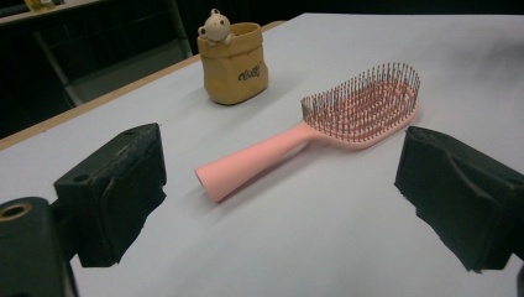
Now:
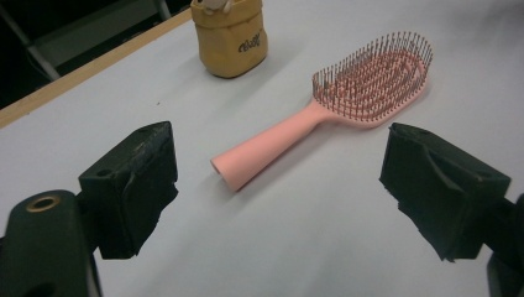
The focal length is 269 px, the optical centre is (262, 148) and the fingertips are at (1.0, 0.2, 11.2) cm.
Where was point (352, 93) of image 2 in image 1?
[341, 116]
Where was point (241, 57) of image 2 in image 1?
[241, 85]
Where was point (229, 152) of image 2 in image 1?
[213, 163]
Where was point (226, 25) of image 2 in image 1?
[227, 55]
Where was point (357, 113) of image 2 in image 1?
[344, 133]
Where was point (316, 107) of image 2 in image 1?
[304, 127]
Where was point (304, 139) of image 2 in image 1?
[292, 158]
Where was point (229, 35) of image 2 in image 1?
[229, 64]
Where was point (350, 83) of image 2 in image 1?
[339, 107]
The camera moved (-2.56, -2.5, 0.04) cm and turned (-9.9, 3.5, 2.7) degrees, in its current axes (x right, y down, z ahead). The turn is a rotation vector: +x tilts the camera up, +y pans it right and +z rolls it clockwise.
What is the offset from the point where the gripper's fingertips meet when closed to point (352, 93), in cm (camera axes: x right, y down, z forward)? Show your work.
Match in image 1: (341, 116)
Lens distortion: small
Without the rotation = (341, 116) rotated by (9.9, -3.5, -2.7) degrees = (323, 65)
Parallax in x = 323 - 352 = -29 px
Pixels from centre = 323 - 262 = 61 px
Depth = (focal length × move right - pixels from centre × move ahead) / parallax = (269 × (-2.56) - 61 × 0.04) / (-29) = (-688.64 - 2.44) / (-29) = -691.08 / (-29) = 23.8 cm
Right of the camera = (x - centre x) × depth / focal length = (352 - 262) × 23.8 / 269 = 8.0 cm
Down from the camera = (y - centre y) × depth / focal length = (93 - 148) × 23.8 / 269 = -4.9 cm
Offset = (right, down, depth) - fingertips = (8.0, -4.9, 23.8) - (1.0, 0.2, 11.2) = (7.0, -5.1, 12.6) cm
Between the fingers? no
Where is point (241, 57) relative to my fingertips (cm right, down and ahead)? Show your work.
Match in image 1: (241, 85)
Lens distortion: small
Without the rotation = (241, 85) rotated by (9.9, -3.5, -2.7) degrees = (218, 34)
Parallax in x = 218 - 241 = -23 px
Pixels from centre = 218 - 262 = -44 px
Depth = (focal length × move right - pixels from centre × move ahead) / parallax = (269 × (-2.56) - (-44) × 0.04) / (-23) = (-688.64 - (-1.76)) / (-23) = -686.88 / (-23) = 29.9 cm
Right of the camera = (x - centre x) × depth / focal length = (241 - 262) × 29.9 / 269 = -2.3 cm
Down from the camera = (y - centre y) × depth / focal length = (57 - 148) × 29.9 / 269 = -10.1 cm
Offset = (right, down, depth) - fingertips = (-2.3, -10.1, 29.9) - (1.0, 0.2, 11.2) = (-3.3, -10.3, 18.7) cm
Between the fingers? no
